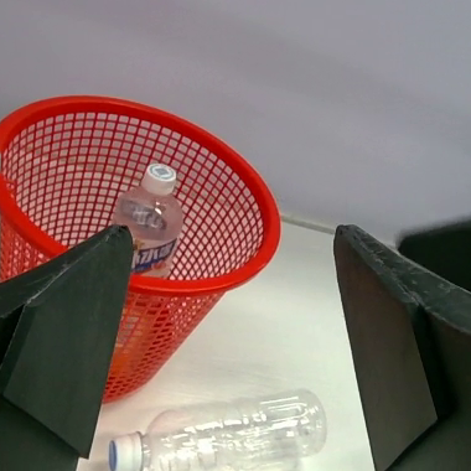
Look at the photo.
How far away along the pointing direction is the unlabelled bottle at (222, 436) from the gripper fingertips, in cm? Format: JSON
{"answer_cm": 2.2}
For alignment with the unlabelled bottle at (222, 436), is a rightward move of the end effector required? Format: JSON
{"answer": false}
